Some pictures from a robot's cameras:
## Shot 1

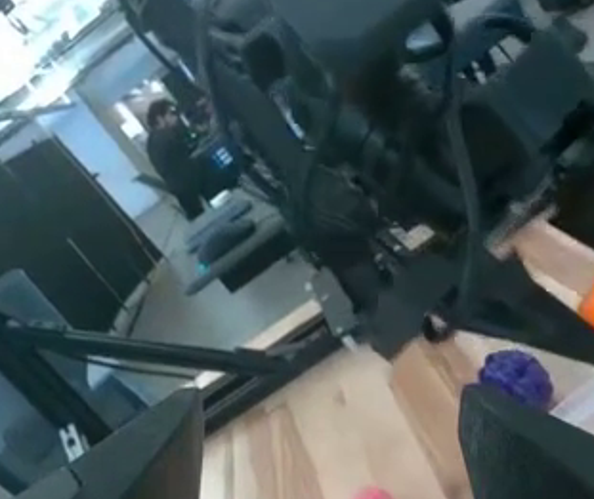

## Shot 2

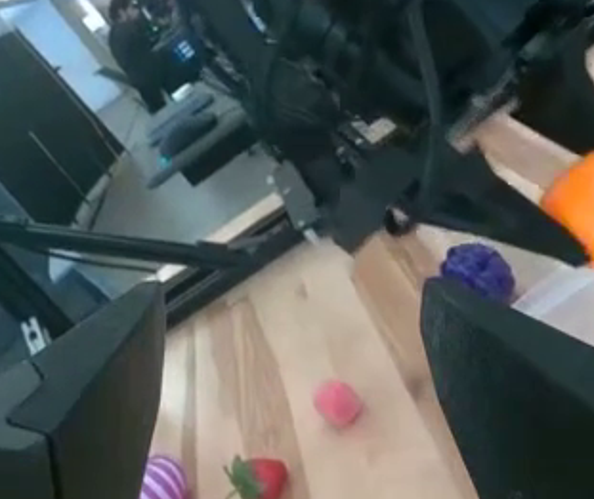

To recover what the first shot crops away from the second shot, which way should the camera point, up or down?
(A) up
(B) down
(B)
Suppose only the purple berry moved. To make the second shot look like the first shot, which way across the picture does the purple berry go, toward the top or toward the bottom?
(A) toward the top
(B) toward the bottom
(B)
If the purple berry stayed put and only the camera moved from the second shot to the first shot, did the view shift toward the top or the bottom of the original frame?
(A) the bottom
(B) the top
(B)
